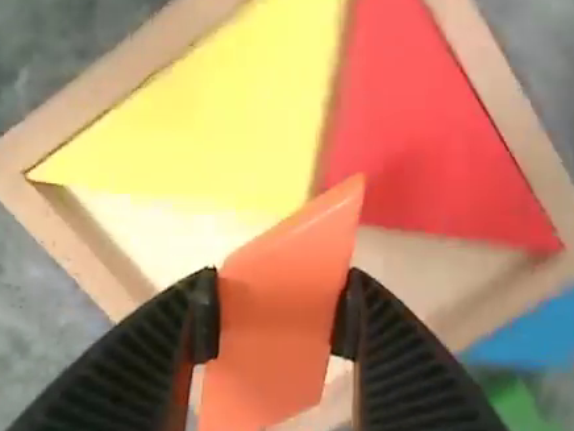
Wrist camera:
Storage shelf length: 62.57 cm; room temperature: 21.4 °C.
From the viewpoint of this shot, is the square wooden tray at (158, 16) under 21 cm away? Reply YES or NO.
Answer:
YES
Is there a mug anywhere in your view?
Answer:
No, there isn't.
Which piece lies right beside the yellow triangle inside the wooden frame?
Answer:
The red triangle.
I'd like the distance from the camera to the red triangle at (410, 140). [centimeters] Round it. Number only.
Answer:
15
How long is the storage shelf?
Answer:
62.57 cm
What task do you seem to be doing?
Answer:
You seem to be placing flat coloured puzzle pieces into a wooden frame.
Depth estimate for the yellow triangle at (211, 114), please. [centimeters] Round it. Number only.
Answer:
14
